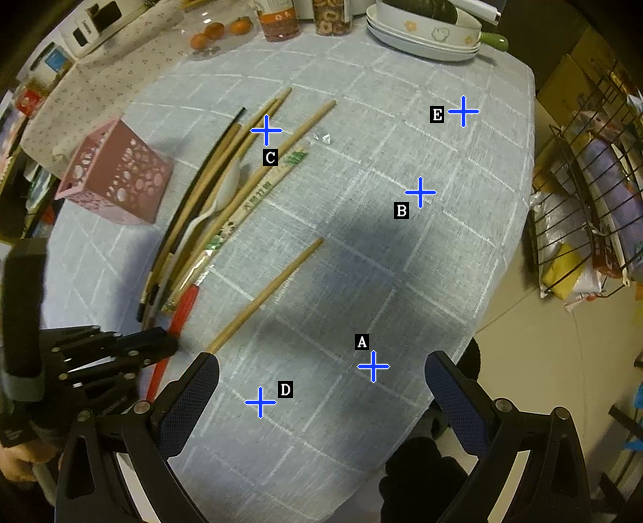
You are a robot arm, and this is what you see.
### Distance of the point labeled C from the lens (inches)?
roughly 8.2 inches

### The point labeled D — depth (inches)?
roughly 6.9 inches

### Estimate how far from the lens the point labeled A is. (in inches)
roughly 6.8 inches

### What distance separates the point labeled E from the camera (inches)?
roughly 7.6 inches

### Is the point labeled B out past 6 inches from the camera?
yes

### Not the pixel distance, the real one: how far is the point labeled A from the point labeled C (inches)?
roughly 9.2 inches

